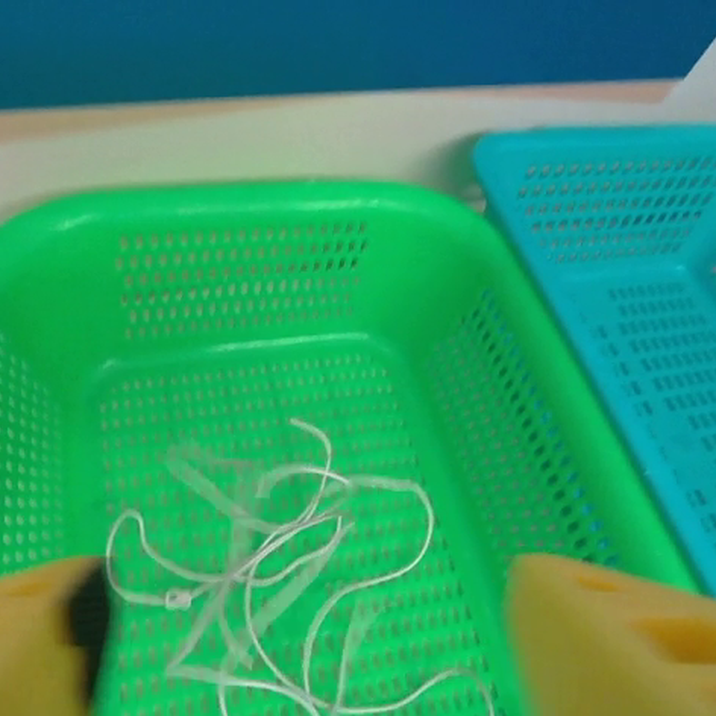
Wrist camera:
Q: To the gripper's fingertips, which is closer: the teal basket seen at x=650, y=231 or the green basket seen at x=126, y=325?
A: The green basket.
Q: What's the sideways direction that gets the gripper clear of the small knot seen at x=176, y=598?
A: Right.
Q: To get to the small knot seen at x=176, y=598, does the green basket seen at x=126, y=325 need to travel up or down in the frame?
A: Down.
Q: to bring the small knot seen at x=176, y=598 to the teal basket seen at x=650, y=231, closer to camera or farther from camera?
A: Farther.
